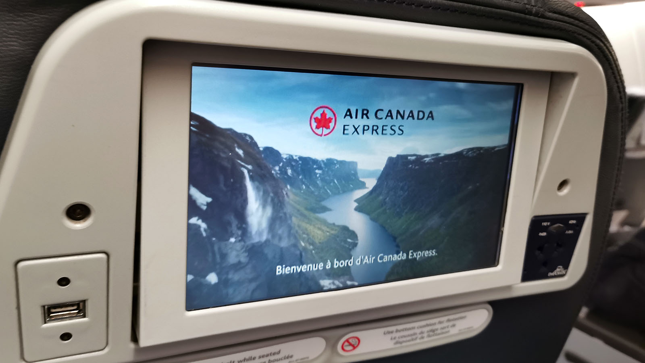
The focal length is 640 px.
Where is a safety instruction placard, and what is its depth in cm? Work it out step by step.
Position in the image: (411, 332)
Endpoints: (338, 347), (487, 316)
Apparent span = sqrt((487 - 338)^2 + (347 - 316)^2) = 152 px
Actual span: about 9.2 cm
Depth = focal length * actual span / apparent span = 640 * 9.2 / 152 = 38.7 cm
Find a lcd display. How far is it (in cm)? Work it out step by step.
Position in the image: (340, 181)
Endpoints: (188, 199), (511, 157)
Apparent span = sqrt((511 - 188)^2 + (199 - 157)^2) = 326 px
Actual span: about 16.6 cm
Depth = focal length * actual span / apparent span = 640 * 16.6 / 326 = 32.6 cm
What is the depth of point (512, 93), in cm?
35.7
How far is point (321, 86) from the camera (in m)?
0.307
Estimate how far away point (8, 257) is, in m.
0.267
